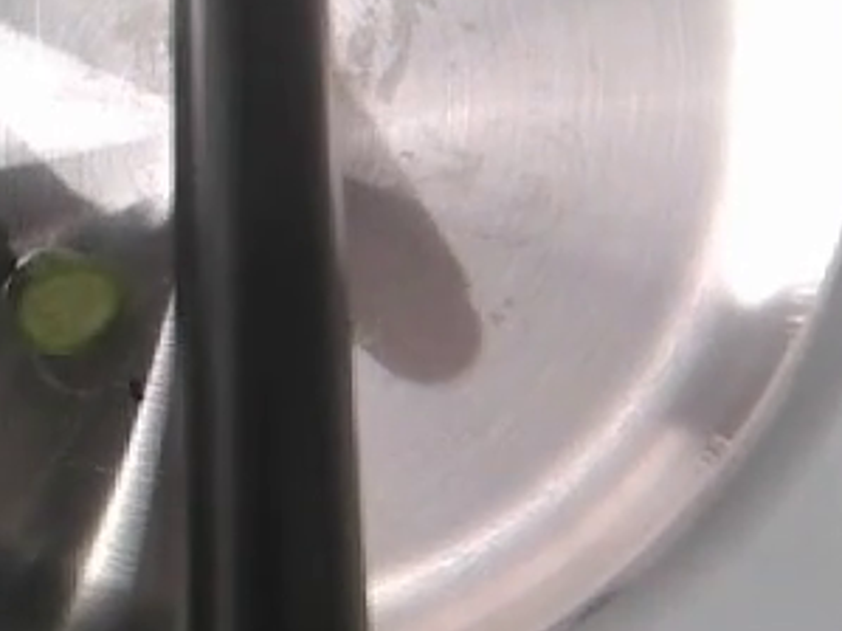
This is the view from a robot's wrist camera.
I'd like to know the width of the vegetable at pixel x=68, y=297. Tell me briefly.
Something like 2.4 centimeters.

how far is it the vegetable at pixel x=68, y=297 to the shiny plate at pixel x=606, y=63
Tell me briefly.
Looks like 12.2 centimeters.

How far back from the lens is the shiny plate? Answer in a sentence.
It's 27.5 centimeters away.

